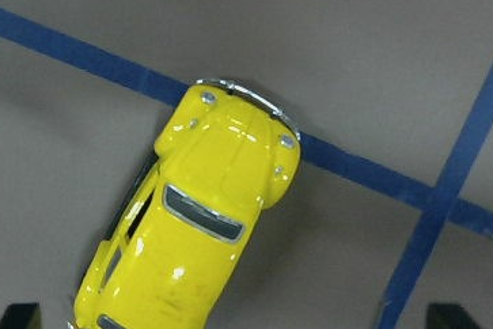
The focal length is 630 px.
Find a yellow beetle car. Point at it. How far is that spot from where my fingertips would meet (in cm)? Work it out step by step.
Where the fingertips would meet: at (228, 317), depth ≈ 16.0 cm
Yellow beetle car: at (223, 163), depth ≈ 20.7 cm
Forward = object depth - fingertip depth = 20.7 - 16.0 = 4.7 cm
Right of the fingertips ≈ 0.2 cm
Down from the fingertips ≈ -3.4 cm
Total distance = √(forward² + right² + down²) = √(4.7² + 0.2² + (-3.4)²) = 5.8 cm
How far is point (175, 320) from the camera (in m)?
0.21
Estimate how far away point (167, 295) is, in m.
0.21
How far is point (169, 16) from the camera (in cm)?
21.7
